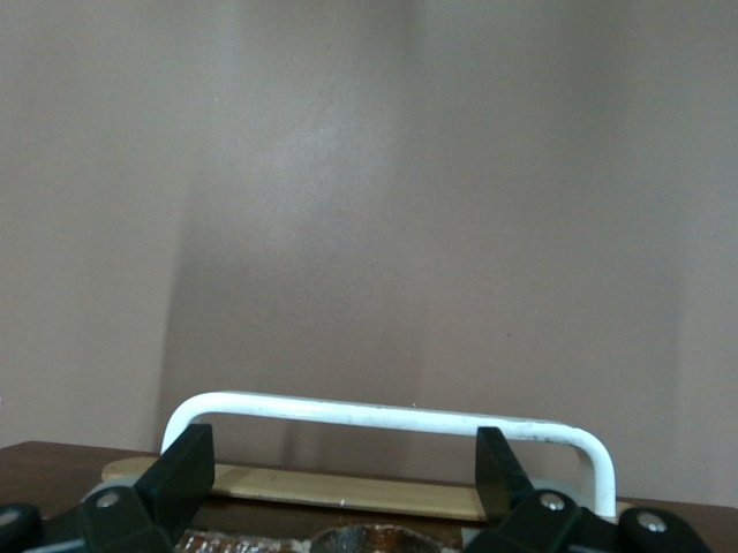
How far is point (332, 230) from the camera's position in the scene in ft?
1.025

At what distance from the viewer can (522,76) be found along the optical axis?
319 mm

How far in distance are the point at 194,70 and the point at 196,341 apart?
0.637ft

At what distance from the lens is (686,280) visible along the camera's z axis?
1.018 ft

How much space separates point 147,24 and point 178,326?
22.1 centimetres

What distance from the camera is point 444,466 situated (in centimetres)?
30.3

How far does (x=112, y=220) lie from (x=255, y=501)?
0.246m

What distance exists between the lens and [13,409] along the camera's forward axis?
12.02 inches

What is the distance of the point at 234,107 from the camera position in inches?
12.53

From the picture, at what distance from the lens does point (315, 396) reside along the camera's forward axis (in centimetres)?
30.5

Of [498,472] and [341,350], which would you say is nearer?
[498,472]

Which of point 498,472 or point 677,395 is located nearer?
point 498,472

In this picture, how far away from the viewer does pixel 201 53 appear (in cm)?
32.1

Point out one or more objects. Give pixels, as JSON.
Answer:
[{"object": "handle", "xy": [381, 413]}]

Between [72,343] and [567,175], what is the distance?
36.7cm

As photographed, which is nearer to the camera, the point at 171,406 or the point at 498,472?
the point at 498,472

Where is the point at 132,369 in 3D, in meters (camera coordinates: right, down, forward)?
(-0.166, 0.061, 0.307)

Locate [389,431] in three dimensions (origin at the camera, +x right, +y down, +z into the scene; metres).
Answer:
(0.011, 0.102, 0.304)
